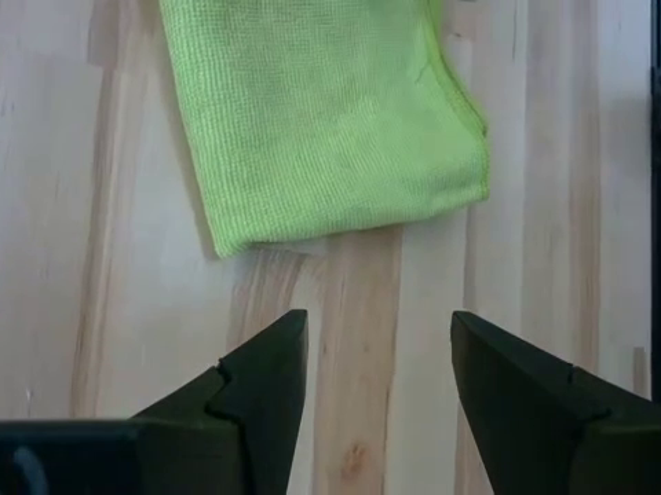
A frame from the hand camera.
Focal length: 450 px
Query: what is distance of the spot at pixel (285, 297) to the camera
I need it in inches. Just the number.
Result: 8.1
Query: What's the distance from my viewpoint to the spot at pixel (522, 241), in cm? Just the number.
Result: 27.4
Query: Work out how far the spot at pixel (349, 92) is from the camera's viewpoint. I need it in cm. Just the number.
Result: 21.6
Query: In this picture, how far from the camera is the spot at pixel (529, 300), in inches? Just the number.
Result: 10.7
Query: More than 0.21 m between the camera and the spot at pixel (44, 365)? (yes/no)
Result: no
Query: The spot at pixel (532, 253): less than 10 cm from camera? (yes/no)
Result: no
